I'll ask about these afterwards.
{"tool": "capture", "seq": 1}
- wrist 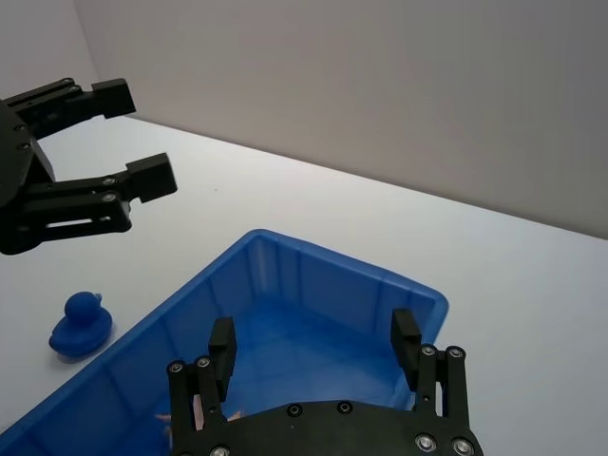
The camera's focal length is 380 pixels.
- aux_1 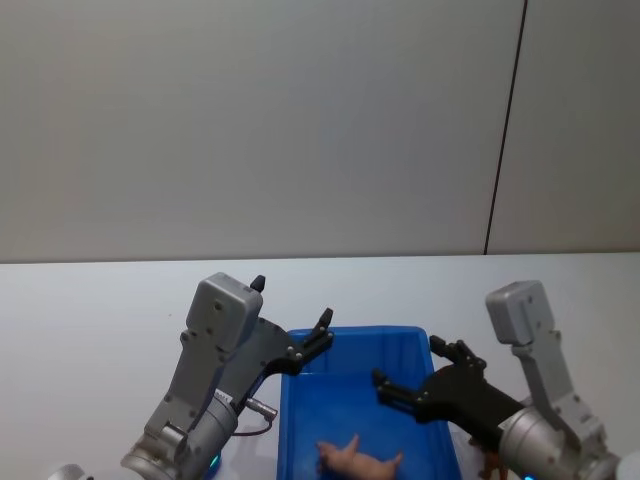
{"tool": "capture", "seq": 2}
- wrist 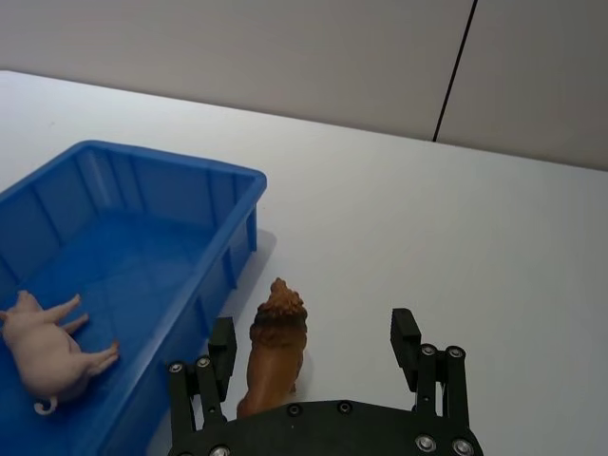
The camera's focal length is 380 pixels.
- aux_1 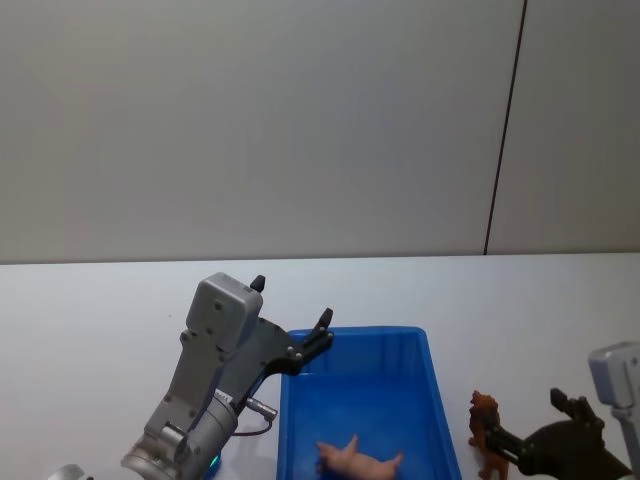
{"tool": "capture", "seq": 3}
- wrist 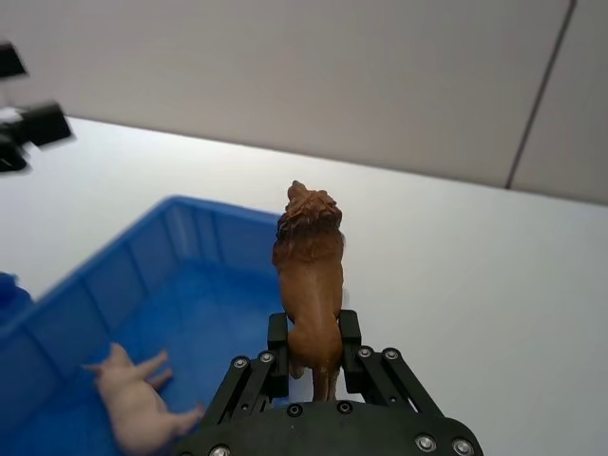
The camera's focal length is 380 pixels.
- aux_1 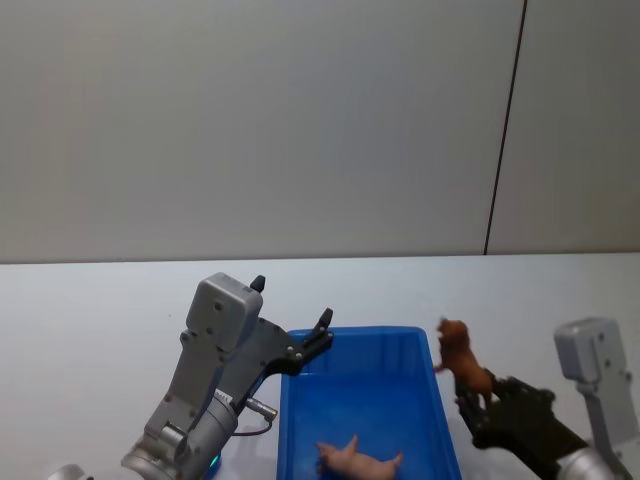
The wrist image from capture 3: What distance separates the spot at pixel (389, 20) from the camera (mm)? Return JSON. {"estimate_mm": 444}
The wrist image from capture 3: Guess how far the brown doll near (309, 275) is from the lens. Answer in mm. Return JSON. {"estimate_mm": 164}
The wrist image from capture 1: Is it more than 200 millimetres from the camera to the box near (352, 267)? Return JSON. {"estimate": true}
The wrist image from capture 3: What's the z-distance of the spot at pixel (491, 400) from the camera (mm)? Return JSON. {"estimate_mm": 268}
